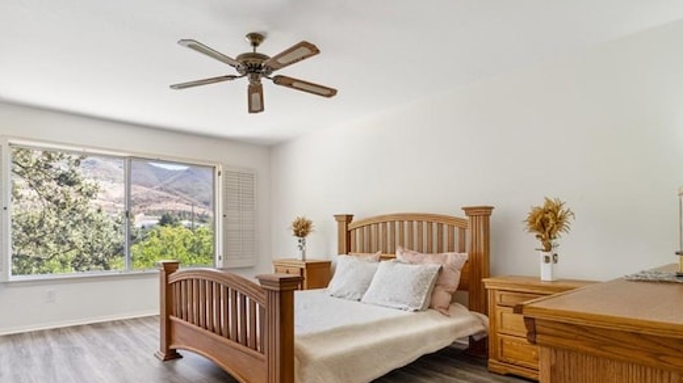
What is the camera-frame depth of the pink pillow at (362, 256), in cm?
429.9
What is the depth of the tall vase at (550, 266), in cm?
300.6
